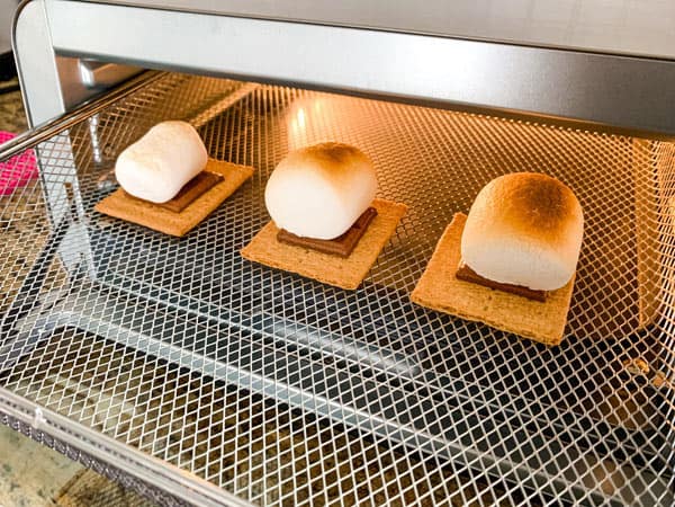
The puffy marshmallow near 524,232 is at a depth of 0.389 m.
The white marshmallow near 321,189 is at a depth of 0.416 m.
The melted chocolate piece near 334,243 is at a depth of 0.429 m.
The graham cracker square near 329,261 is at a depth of 0.426 m.
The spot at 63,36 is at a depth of 0.395 m.
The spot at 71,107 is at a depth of 0.428 m.
